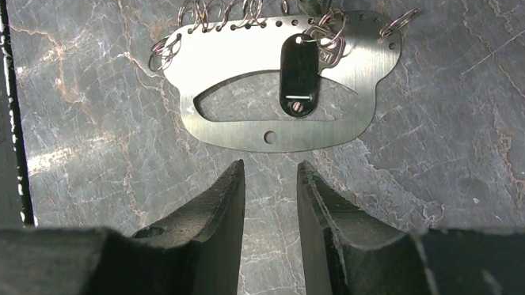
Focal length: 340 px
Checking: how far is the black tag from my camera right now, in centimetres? 20.1
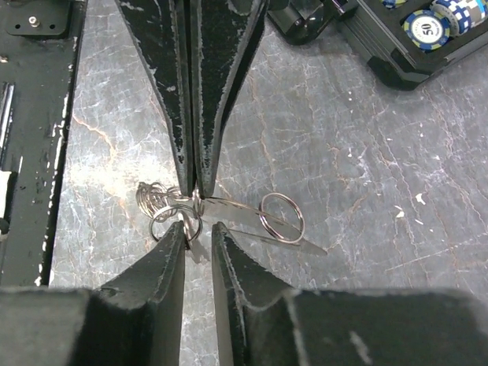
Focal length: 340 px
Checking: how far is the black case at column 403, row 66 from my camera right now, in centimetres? 30.0
